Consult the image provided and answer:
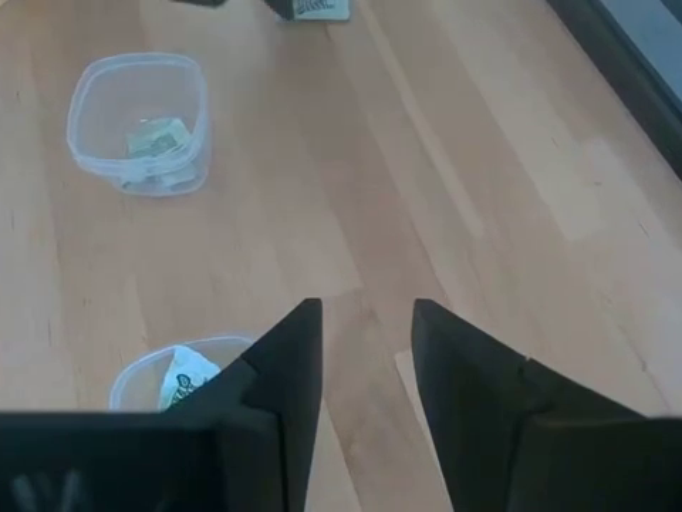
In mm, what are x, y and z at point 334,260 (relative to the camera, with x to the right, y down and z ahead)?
(-5, 3, 301)

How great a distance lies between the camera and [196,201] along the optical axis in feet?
1.03

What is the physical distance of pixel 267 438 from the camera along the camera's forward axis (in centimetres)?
5.2

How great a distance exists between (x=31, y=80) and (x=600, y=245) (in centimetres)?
44.0

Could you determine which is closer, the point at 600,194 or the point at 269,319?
the point at 269,319

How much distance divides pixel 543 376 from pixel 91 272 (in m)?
0.29

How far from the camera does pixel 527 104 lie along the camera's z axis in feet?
1.17

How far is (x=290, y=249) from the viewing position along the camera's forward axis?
304 millimetres

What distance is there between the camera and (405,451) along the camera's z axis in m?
0.26

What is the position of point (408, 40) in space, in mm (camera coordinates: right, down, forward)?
(55, -176, 378)

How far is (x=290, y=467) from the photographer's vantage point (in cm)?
6.7

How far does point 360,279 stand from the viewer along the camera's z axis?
0.30 meters

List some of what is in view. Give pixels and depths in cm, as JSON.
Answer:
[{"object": "bin", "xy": [139, 120], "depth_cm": 31.6}]

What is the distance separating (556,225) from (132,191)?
28.8cm

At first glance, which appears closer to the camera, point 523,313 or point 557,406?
point 557,406

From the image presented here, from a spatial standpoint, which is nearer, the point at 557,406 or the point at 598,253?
the point at 557,406

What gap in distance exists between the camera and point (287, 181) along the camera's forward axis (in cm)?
32.3

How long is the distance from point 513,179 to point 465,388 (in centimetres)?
28.3
